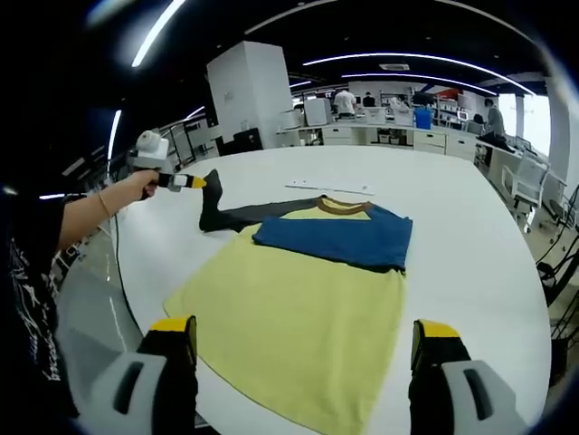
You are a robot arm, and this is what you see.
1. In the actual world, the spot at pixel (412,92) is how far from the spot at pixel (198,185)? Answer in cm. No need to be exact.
680
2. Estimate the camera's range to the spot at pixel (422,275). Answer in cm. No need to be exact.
24
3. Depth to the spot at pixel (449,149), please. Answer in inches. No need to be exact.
59
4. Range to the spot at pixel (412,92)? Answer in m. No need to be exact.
4.03
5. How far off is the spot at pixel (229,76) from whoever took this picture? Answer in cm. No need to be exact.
220
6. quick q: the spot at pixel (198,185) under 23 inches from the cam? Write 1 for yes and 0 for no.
1
